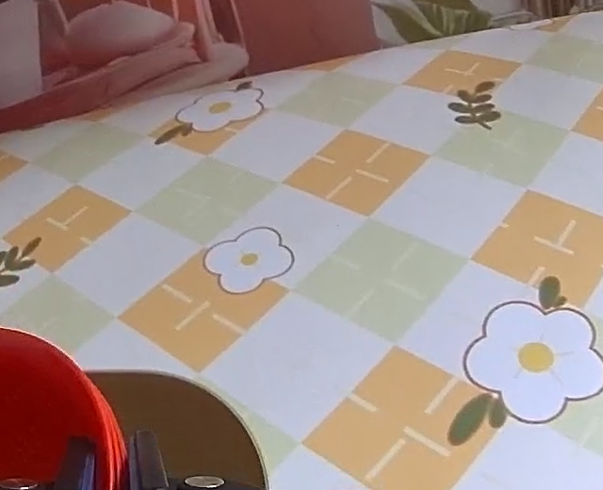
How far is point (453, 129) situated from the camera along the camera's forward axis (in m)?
0.378

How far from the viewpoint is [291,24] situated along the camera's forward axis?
0.574 metres

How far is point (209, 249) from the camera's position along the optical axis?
0.341 metres

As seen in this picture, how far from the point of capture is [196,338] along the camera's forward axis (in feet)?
0.984

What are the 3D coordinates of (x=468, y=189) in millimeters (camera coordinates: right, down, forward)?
(83, -27, 341)

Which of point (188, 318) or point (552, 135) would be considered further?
point (552, 135)

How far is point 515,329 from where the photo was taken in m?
0.276

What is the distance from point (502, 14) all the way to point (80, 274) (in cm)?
44.8

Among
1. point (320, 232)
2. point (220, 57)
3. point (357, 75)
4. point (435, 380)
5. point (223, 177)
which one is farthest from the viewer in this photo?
point (220, 57)

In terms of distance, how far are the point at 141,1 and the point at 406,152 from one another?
0.283m

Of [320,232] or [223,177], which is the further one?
[223,177]

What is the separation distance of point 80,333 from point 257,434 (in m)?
0.106

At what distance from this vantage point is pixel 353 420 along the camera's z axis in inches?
10.15

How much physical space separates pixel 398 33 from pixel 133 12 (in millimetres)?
225

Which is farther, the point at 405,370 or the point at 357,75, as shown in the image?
the point at 357,75

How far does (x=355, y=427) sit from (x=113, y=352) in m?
0.115

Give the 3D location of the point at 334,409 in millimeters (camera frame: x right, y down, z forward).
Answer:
(14, 61, 263)

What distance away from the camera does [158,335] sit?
0.999ft

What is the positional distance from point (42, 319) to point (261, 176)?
137 mm

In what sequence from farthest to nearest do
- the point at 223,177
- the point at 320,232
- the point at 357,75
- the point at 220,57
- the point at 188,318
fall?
the point at 220,57 → the point at 357,75 → the point at 223,177 → the point at 320,232 → the point at 188,318

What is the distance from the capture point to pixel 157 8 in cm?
54.1

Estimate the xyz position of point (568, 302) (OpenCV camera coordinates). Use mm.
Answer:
(113, 22, 279)

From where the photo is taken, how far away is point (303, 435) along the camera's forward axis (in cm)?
25.6
